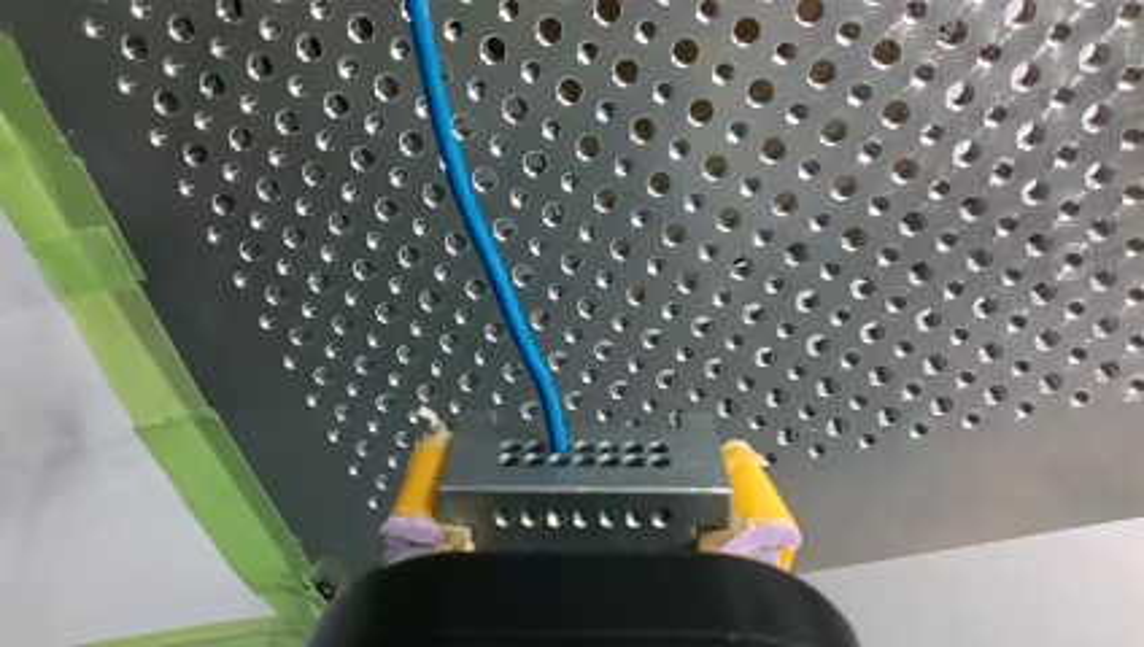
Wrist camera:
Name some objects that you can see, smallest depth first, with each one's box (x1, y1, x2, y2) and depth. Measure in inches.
1. perforated metal sheet: [5, 0, 1144, 569], 11.6 in
2. green tape: [0, 35, 321, 639], 12.5 in

